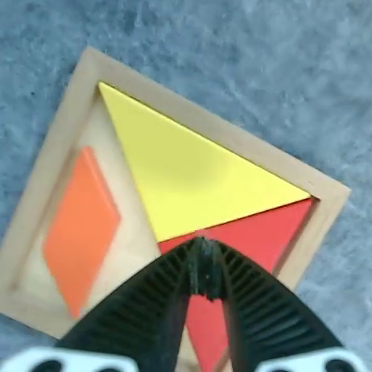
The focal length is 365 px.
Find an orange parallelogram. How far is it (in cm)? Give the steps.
Location: (82, 228)
Endpoints: (52, 220), (111, 243)
Size in the image = √((111 - 52)² + (243 - 220)²) = 63 px
Real size ≈ 2.8 cm
Depth = focal length · real size / size in the image = 365 · 2.8 / 63 = 16.2 cm
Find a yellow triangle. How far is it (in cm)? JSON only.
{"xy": [189, 175], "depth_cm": 16.3}
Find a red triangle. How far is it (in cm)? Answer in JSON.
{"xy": [262, 236], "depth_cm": 17.0}
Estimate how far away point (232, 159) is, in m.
0.163
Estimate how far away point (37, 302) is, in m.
0.173
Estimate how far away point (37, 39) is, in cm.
15.6
